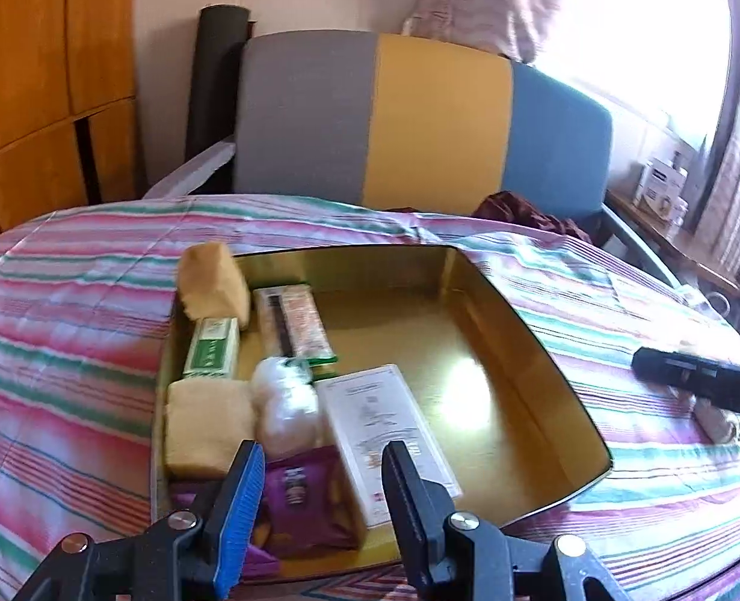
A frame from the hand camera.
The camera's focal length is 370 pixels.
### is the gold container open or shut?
It's open, with the inside showing.

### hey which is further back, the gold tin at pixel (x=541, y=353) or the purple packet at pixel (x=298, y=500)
the gold tin

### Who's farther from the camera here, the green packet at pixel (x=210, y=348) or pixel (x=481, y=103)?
pixel (x=481, y=103)

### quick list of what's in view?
A gold tray with tan blocks, purple packets, a white printed box and other small packs, on a striped cloth with a chair behind.

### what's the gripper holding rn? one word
Nothing

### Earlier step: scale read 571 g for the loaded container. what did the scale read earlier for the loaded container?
571 g

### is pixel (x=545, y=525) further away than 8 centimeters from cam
yes

